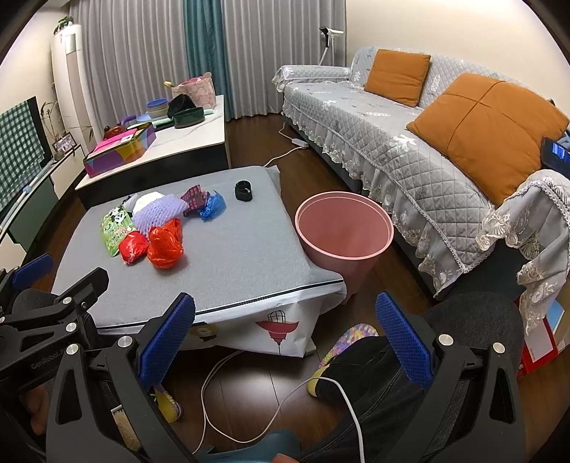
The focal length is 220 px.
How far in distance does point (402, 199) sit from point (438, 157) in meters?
0.187

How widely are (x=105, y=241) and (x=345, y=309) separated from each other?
0.712 metres

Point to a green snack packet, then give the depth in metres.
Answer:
(115, 227), 0.445 metres

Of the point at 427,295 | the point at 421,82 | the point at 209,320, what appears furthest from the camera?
the point at 421,82

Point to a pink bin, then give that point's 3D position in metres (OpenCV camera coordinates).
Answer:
(344, 234), at (0.191, 0.009, 0.693)

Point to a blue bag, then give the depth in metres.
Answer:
[212, 206], 0.502 metres

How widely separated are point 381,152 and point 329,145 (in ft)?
1.385

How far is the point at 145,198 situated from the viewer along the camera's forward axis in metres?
0.509

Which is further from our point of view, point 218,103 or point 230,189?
point 218,103

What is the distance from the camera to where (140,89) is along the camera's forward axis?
1614mm

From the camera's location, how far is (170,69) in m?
1.602

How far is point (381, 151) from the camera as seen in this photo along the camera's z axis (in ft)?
2.288

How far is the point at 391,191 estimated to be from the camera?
27.57 inches

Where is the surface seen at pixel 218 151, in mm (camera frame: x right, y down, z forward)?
(-202, -245, 626)

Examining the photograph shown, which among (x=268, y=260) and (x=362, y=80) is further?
(x=362, y=80)

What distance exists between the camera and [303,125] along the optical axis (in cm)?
139.3

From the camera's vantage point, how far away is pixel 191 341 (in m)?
0.365

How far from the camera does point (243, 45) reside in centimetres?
164.0

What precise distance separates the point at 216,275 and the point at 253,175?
35.4 cm

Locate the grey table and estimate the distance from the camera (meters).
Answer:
(230, 256), 0.425 meters

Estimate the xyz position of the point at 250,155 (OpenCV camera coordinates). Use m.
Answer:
(-0.239, -0.528, 1.471)
